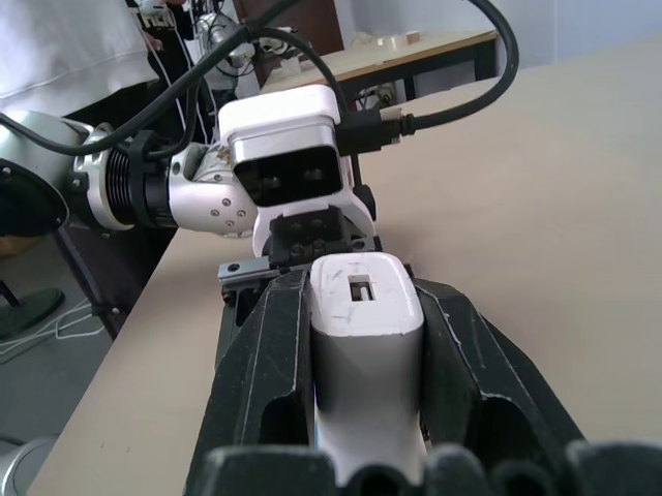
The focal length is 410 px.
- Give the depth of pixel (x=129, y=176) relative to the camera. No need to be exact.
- approx. 265 mm
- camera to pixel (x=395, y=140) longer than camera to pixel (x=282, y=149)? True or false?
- true
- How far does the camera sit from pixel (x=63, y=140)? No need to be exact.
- approx. 258 mm
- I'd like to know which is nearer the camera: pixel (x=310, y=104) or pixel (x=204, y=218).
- pixel (x=310, y=104)
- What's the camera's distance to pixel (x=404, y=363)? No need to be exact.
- approx. 76 mm
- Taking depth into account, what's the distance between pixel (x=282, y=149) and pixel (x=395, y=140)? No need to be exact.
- approx. 58 mm
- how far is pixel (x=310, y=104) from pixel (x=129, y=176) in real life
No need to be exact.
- approx. 161 mm
